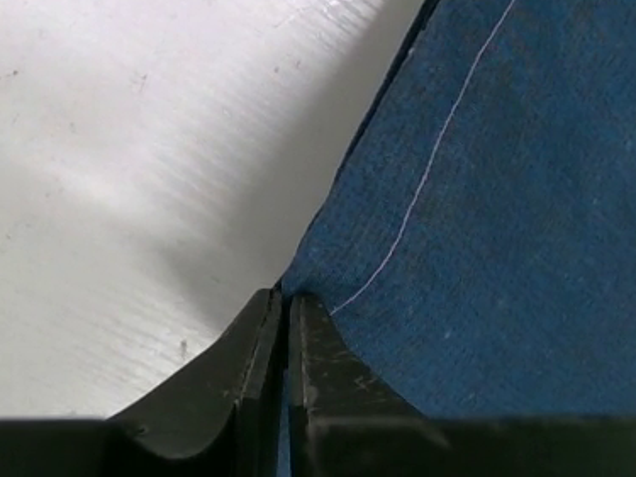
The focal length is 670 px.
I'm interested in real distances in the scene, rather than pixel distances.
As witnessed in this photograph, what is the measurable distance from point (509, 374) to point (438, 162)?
7.5cm

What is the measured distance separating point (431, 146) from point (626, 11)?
0.07 meters

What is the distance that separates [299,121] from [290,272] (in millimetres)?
44

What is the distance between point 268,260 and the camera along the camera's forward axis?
8.01 inches

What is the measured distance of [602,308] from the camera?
217 mm

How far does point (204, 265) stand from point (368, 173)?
2.23 inches

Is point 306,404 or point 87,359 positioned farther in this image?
point 87,359

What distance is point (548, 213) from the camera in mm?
206

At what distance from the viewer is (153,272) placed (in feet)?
0.66

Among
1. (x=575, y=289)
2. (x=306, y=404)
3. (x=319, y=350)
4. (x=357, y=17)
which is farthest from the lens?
(x=575, y=289)

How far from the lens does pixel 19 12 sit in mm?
177

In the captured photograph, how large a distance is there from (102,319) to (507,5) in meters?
0.15

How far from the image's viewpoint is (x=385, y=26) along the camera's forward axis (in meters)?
0.19

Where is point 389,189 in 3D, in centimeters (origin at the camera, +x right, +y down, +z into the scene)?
(2.1, -1.5, 19.6)

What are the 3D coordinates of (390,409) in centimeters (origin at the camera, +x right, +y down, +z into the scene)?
(0.9, 2.1, 8.1)

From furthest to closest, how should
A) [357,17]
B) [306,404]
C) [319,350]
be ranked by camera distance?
[357,17]
[319,350]
[306,404]

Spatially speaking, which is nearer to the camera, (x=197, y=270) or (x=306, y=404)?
(x=306, y=404)

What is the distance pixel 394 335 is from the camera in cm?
20.6

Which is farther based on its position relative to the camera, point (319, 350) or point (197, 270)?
point (197, 270)

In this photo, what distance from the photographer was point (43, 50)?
18.0 centimetres

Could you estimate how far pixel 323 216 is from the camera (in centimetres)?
19.3

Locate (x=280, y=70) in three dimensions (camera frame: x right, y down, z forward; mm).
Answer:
(-11, -48, 190)
